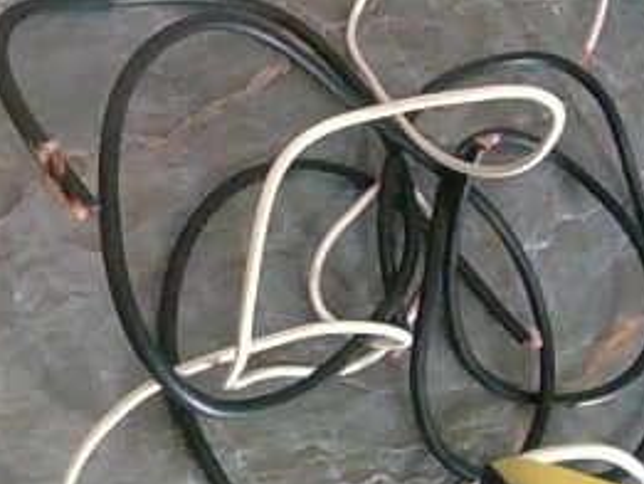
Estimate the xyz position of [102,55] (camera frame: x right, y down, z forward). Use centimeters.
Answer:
(-4.2, -3.5, 17.9)

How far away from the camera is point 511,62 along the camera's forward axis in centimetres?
23.8

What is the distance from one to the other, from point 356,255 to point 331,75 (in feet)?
0.13

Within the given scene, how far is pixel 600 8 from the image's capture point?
265mm

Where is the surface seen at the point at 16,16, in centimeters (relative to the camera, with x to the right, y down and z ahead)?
(-5.2, -3.8, 15.9)

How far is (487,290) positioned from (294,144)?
0.196ft

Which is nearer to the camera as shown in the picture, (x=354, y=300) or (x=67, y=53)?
(x=67, y=53)

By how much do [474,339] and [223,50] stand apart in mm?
83

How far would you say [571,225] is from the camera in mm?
242

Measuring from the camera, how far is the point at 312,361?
7.58 inches

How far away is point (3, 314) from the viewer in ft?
0.53

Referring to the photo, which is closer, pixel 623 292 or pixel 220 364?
pixel 220 364

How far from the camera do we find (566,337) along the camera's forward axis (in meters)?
0.23

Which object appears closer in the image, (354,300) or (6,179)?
(6,179)

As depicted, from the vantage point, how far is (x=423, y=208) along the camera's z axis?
214 millimetres

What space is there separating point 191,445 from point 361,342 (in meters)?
0.04

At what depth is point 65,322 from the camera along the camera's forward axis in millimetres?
166
